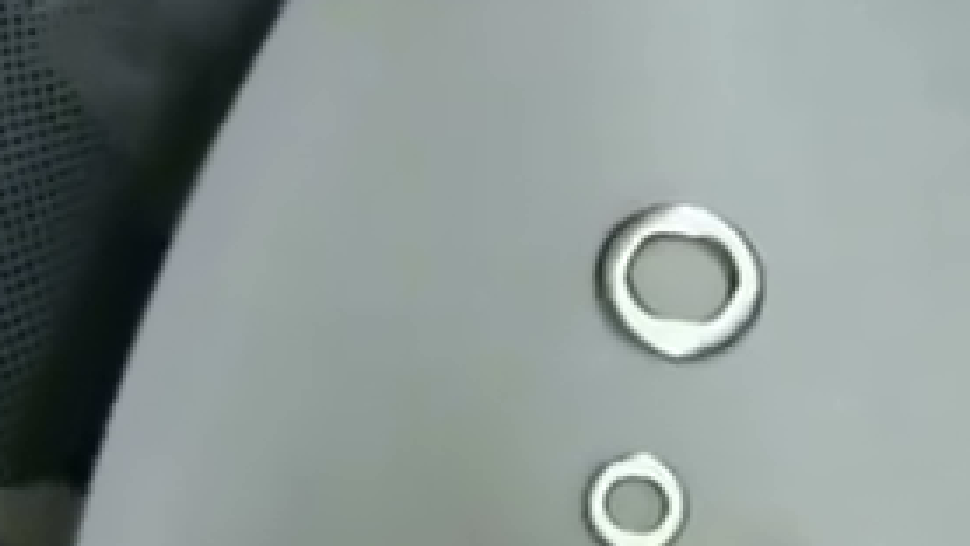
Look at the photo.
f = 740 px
Query: would the small washer near (660, 334) be more than 5 cm across
A. Yes
B. No
Result: B. No
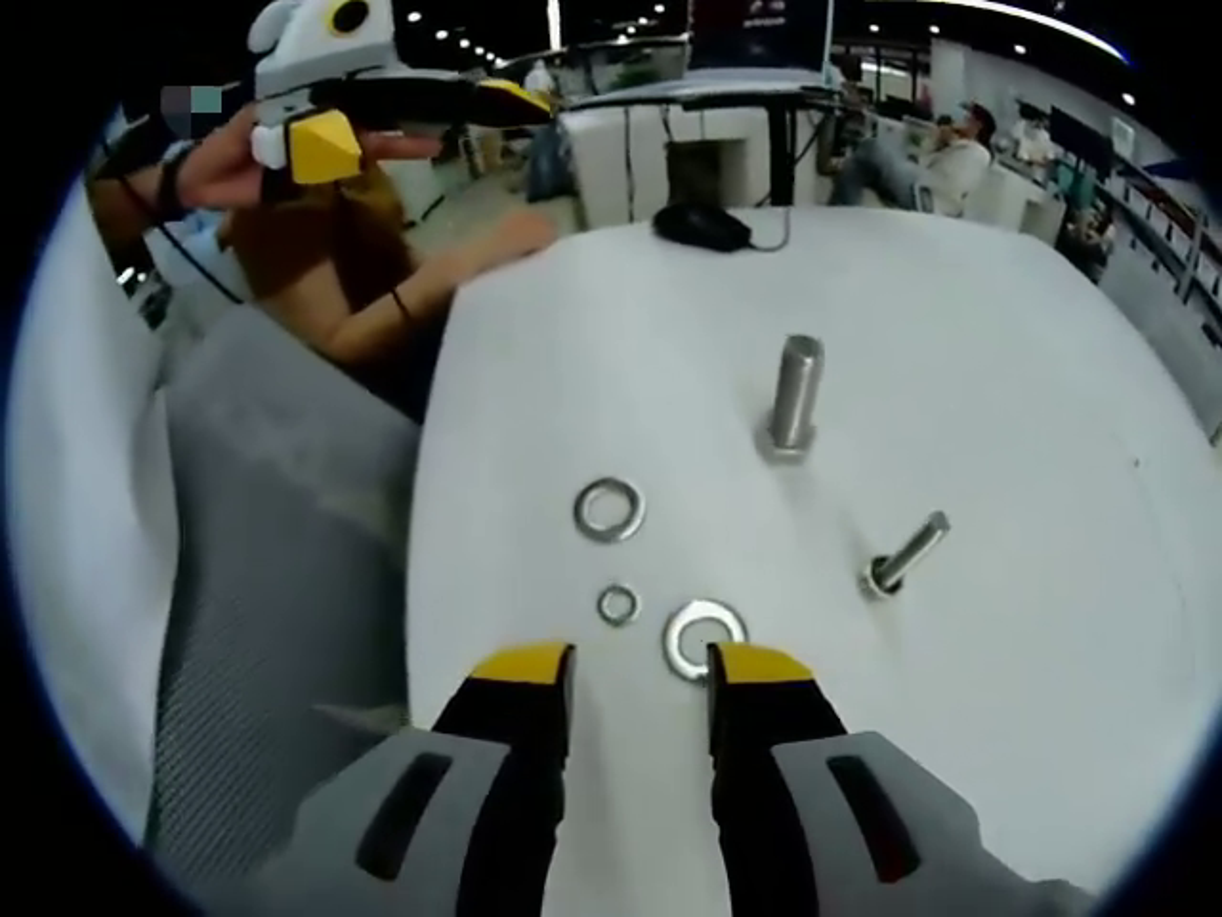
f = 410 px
Query: would the small silver washer near (621, 530) be more than 2 cm across
A. No
B. Yes
Result: B. Yes
